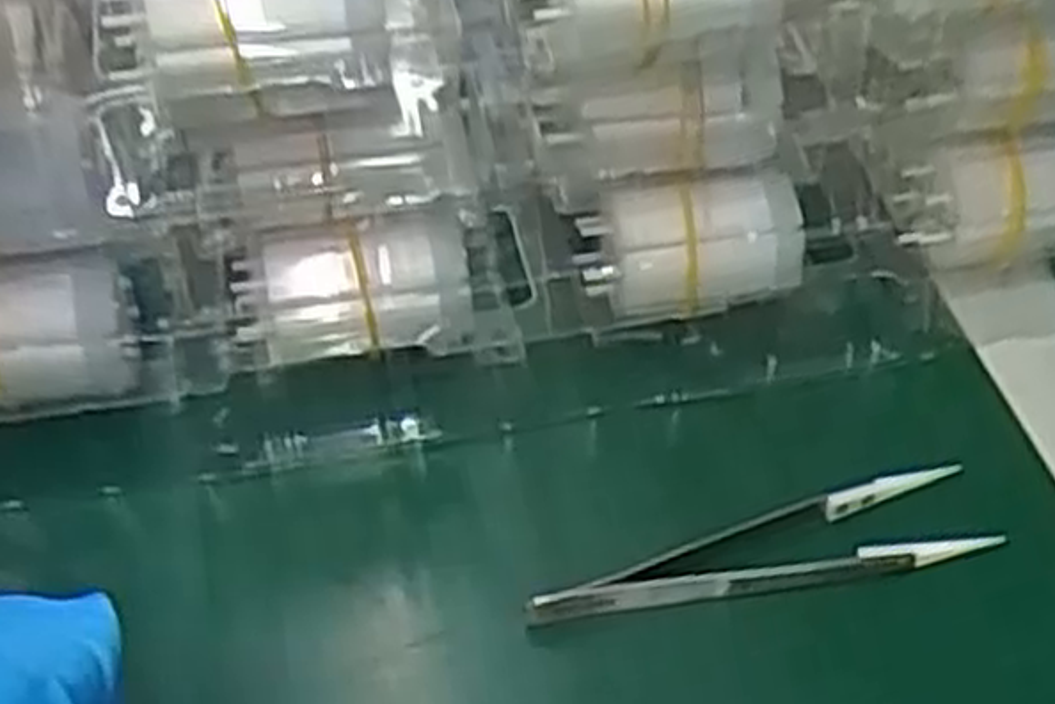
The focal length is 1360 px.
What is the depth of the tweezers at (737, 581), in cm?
35.7
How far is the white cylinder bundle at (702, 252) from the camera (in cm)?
39.7
